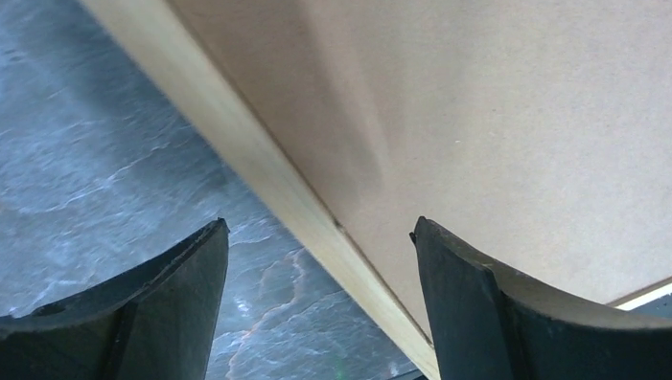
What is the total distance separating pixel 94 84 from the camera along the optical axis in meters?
0.124

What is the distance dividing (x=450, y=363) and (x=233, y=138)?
9.1 centimetres

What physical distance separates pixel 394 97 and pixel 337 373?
0.712ft

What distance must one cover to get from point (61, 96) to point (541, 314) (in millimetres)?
139

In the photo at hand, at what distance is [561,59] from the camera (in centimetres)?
14.7

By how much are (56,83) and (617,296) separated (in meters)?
0.333

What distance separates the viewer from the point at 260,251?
18.9 cm

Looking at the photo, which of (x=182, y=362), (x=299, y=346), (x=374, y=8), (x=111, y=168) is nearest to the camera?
(x=182, y=362)

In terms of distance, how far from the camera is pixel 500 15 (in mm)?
131

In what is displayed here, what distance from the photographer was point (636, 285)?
27.7cm

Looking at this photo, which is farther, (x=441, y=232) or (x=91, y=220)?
(x=91, y=220)

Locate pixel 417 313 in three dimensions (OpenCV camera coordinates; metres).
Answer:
(0.047, 0.071, 0.243)

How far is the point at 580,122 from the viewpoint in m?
0.170

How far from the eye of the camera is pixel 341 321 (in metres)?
0.245

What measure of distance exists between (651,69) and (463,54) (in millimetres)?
83

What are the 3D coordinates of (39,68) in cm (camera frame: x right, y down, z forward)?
(-8.6, -3.5, 11.7)

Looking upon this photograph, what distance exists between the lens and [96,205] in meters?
0.153

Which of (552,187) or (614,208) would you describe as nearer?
(552,187)

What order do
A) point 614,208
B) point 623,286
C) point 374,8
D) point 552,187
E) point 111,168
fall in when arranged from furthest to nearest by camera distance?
point 623,286, point 614,208, point 552,187, point 111,168, point 374,8

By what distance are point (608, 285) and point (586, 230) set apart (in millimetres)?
74

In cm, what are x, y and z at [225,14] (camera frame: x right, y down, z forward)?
(-3.1, -4.9, 11.2)

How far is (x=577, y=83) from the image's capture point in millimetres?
156
